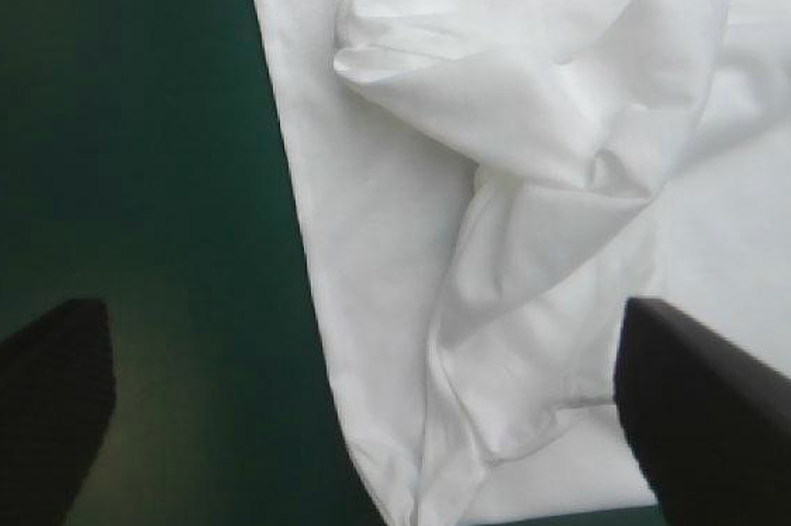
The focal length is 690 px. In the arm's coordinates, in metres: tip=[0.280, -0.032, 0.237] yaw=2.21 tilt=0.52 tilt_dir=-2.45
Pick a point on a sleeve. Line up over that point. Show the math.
Sleeve: at (539, 100)
Spot straight below the gripper: (381, 305)
Offset right in the picture ~ 0.059 m
Offset up in the picture ~ 0.072 m
Picture right, in the arm's axes = (cos(yaw), sin(yaw)) = (cos(2.21), sin(2.21)) = (-0.597, 0.803)
Picture up, in the arm's axes = (-sin(yaw), cos(yaw)) = (-0.803, -0.597)
Move = offset right * picture right + offset up * picture up = 0.059 * (-0.597, 0.803) + 0.072 * (-0.803, -0.597) = (-0.093, 0.004) m
Target = tip + move = (0.280, -0.032) + (-0.093, 0.004) = (0.187, -0.028) m
Distance to move = sqrt((-0.093)**2 + 0.004**2) = 0.093 m
Already lined up (within 0.02 m)? 0.093 >= 0.02, so no
